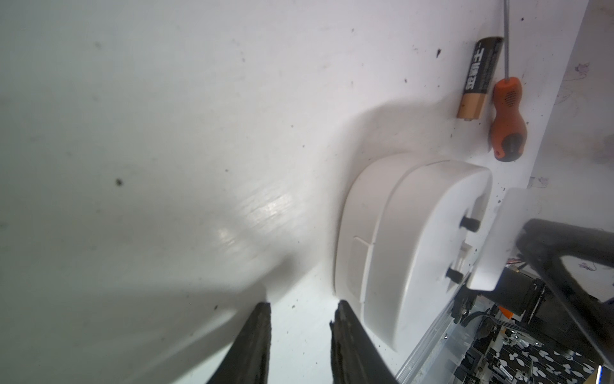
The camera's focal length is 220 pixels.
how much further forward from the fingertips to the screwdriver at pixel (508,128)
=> 142 mm
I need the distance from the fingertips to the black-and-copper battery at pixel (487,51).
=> 187 mm
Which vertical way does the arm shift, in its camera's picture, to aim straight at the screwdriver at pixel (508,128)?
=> Up
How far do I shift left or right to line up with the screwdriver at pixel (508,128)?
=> Right 193 mm
